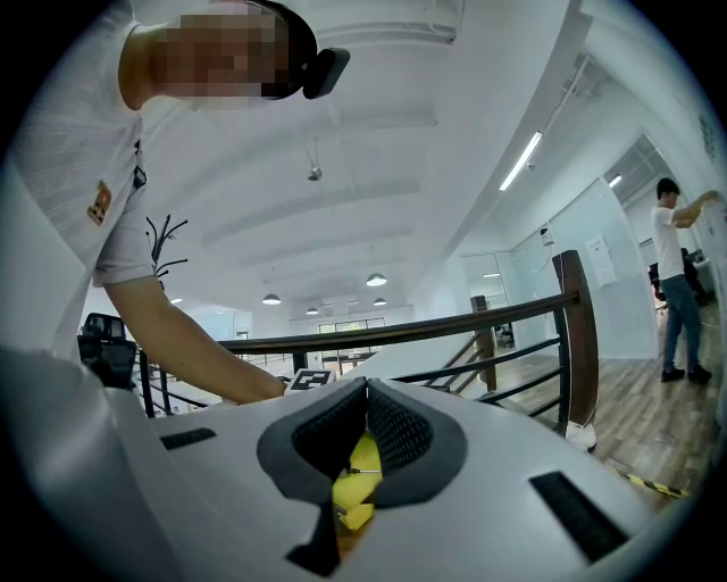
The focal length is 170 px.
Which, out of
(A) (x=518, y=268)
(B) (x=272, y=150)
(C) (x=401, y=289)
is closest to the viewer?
(B) (x=272, y=150)

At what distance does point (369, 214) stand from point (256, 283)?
5055 mm

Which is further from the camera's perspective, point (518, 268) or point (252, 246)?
point (252, 246)

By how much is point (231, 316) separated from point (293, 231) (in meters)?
5.013

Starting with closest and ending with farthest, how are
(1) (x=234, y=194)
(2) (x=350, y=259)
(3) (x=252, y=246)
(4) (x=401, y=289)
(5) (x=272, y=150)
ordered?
(5) (x=272, y=150), (1) (x=234, y=194), (3) (x=252, y=246), (2) (x=350, y=259), (4) (x=401, y=289)

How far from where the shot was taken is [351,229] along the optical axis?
4421 millimetres

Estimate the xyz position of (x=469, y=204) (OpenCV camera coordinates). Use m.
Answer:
(1.277, -1.081, 1.787)

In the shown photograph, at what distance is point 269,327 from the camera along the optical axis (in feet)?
21.973

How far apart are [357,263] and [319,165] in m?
3.727

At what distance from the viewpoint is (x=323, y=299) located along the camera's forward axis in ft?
23.727

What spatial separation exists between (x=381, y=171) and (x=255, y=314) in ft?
22.499

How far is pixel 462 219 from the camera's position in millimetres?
2020

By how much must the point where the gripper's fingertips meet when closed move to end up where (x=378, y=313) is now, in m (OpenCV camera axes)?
(0.579, 0.879, 7.335)

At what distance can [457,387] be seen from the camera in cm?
203.7

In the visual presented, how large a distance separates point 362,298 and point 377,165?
5.142 metres

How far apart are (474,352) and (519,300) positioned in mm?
2369

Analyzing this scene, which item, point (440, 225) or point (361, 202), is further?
point (361, 202)

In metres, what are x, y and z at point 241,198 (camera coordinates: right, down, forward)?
(-2.582, -1.945, 2.845)

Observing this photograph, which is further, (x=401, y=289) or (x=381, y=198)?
(x=401, y=289)

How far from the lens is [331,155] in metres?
2.427

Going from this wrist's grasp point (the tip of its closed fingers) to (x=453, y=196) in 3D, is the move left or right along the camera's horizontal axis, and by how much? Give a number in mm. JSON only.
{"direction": "right", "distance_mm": 1269}

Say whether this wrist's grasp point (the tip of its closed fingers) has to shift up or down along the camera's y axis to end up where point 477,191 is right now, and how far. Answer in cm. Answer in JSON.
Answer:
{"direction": "up", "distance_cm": 117.6}

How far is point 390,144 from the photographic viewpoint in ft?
7.711

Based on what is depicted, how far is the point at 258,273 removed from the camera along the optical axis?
556.7 centimetres

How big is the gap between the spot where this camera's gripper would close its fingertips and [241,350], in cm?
97.2

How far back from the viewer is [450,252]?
3002 mm

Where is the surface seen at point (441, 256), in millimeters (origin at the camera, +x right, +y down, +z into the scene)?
(1468, -692, 3142)
